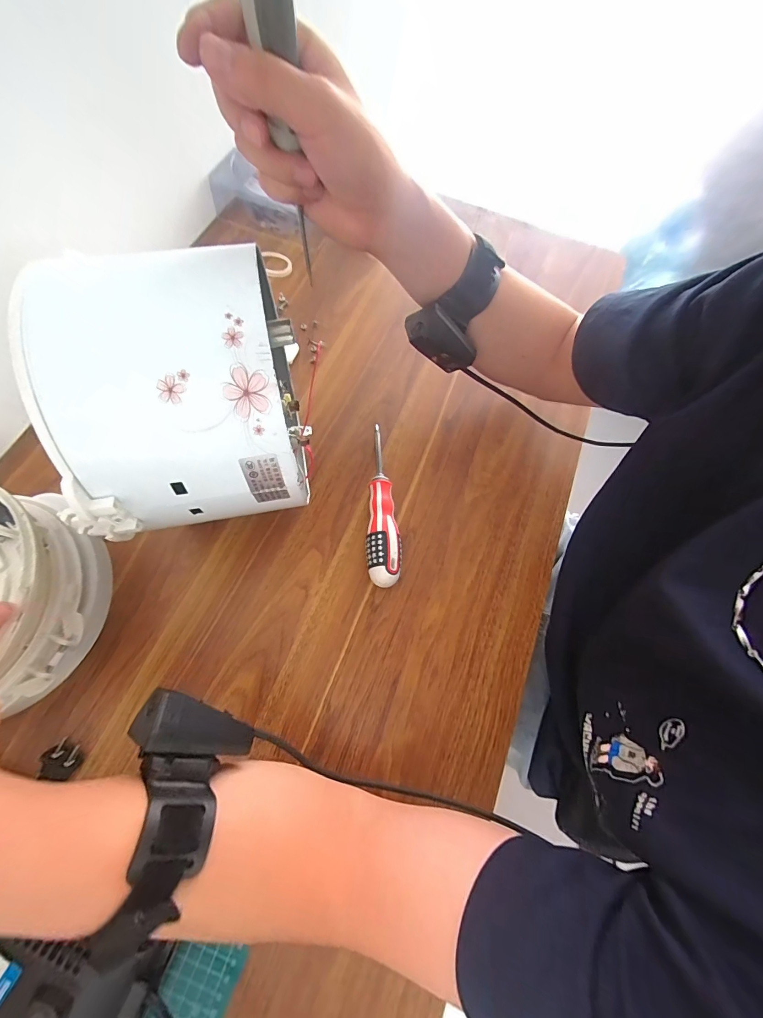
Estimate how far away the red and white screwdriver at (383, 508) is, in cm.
39.2
